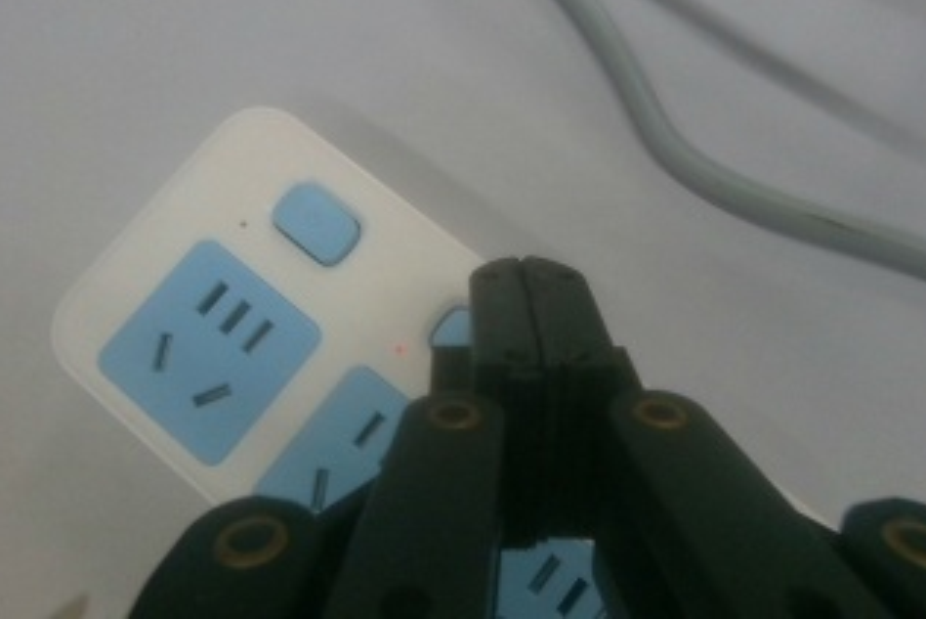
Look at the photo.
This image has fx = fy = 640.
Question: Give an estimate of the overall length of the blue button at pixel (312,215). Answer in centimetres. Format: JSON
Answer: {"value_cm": 1.8}

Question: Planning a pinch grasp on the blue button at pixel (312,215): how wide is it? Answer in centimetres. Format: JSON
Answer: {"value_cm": 1.2}

